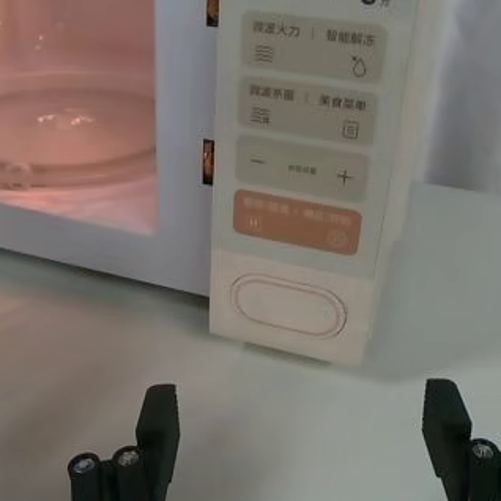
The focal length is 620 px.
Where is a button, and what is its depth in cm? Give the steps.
Location: (274, 301)
Opposite edges: (230, 291), (345, 319)
Apparent size = √((345 - 230)² + (319 - 291)²) = 118 px
Real size ≈ 5.8 cm
Distance from the camera = focal length × real size / apparent size = 620 × 5.8 / 118 = 30.5 cm
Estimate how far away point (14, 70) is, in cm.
60.1
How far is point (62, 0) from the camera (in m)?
0.610
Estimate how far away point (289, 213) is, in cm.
28.1
